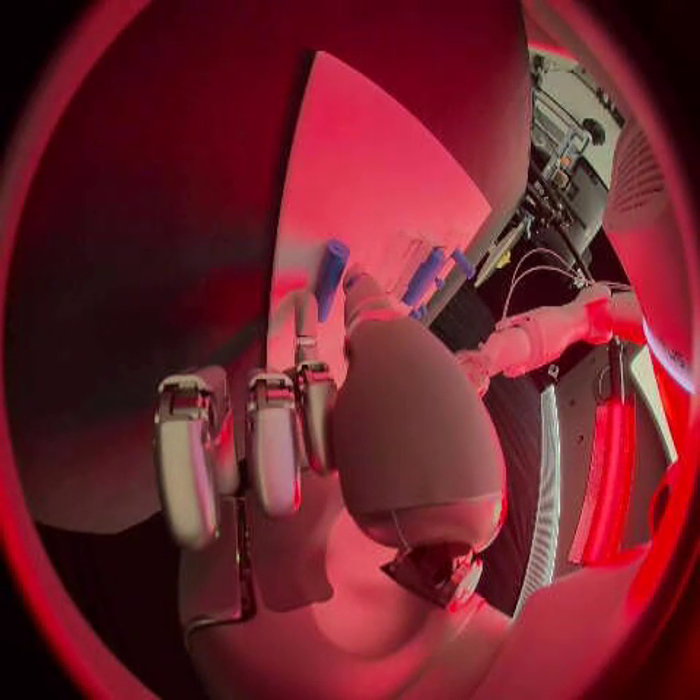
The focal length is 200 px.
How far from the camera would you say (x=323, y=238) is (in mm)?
108

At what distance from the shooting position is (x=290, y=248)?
9.8 cm

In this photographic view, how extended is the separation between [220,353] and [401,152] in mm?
156

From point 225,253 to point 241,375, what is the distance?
0.097 meters

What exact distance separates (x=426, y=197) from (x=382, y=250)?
5.4 cm

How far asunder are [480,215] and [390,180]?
267 mm

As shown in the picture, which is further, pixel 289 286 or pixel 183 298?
pixel 289 286

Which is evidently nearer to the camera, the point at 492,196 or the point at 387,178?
the point at 387,178

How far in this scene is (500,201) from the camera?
0.287 meters

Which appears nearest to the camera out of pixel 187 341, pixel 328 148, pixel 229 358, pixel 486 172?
pixel 328 148

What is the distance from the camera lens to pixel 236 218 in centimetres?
7.0

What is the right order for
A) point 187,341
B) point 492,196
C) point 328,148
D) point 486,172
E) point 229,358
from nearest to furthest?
point 328,148
point 187,341
point 229,358
point 486,172
point 492,196

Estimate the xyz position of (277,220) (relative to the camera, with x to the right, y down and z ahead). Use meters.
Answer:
(-0.032, -0.049, 0.083)

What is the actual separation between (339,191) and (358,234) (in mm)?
35

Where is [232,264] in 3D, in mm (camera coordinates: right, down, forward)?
(-55, -33, 84)

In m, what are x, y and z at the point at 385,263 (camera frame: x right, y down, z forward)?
(0.038, -0.064, 0.174)

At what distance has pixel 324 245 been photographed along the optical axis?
112 millimetres

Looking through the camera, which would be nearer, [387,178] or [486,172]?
[387,178]

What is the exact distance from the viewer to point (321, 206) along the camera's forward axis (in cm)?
9.1

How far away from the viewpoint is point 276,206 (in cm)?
7.9

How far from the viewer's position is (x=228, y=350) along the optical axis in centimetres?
12.1

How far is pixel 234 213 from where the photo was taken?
6.7 centimetres
